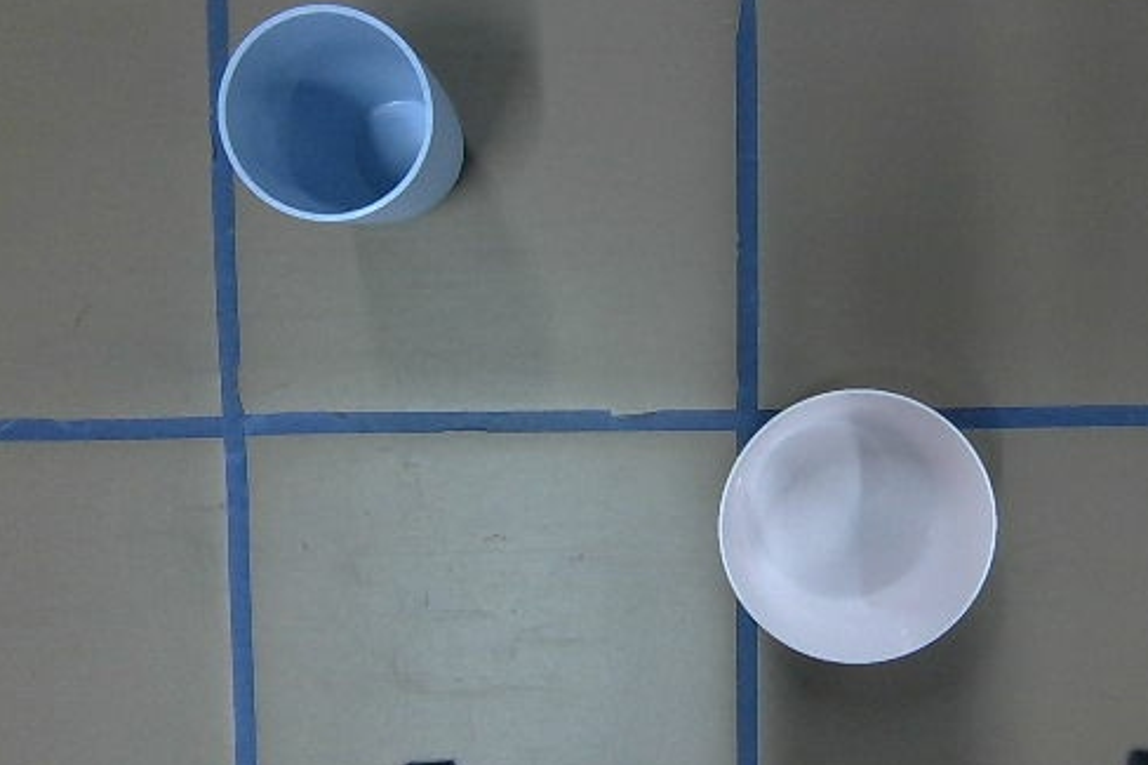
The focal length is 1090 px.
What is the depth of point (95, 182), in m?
0.500
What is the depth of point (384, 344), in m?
0.506
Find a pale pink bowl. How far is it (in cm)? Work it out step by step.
Pixel: (862, 523)
Endpoints: (718, 527), (998, 527)
Apparent size = 998 - 718 = 280 px
True size ~ 12.2 cm
Distance = focal length * true size / apparent size = 1090 * 12.2 / 280 = 47.5 cm
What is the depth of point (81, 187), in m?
0.500
